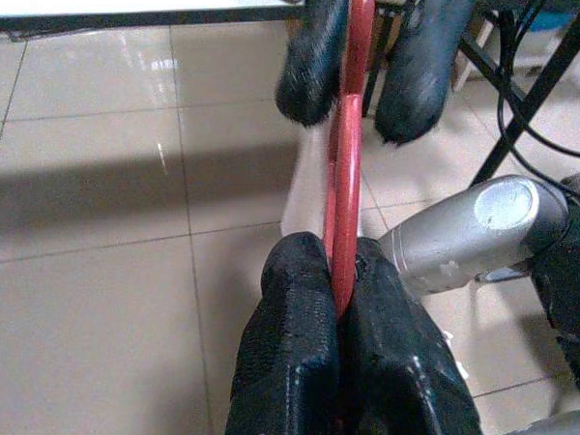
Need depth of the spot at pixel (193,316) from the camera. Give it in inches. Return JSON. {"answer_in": 35.1}
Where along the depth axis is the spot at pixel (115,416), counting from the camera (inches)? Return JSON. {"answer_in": 30.6}
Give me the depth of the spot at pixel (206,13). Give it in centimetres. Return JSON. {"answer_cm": 39.6}
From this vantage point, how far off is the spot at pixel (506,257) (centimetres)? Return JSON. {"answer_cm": 36.4}
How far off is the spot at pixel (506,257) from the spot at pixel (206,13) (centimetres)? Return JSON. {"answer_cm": 37.7}
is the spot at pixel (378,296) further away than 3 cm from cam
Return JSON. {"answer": true}
